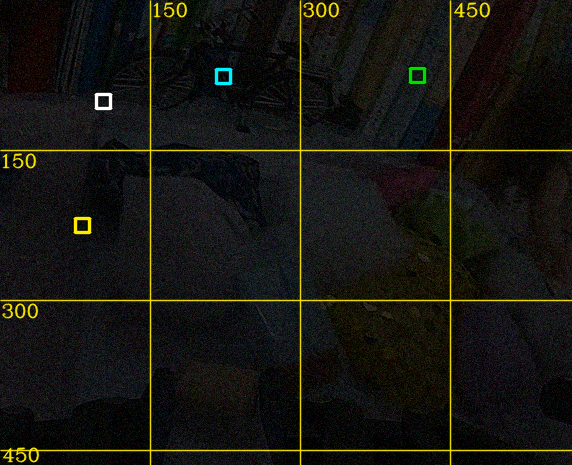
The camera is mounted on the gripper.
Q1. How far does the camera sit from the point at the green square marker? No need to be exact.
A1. 41 centimetres

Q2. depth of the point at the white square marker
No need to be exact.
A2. 31 centimetres

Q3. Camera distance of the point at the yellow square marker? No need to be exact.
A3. 21 centimetres

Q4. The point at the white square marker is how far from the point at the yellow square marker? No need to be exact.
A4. 14 centimetres

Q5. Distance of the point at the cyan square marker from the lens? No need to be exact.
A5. 34 centimetres

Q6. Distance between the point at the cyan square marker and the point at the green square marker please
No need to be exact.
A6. 19 centimetres

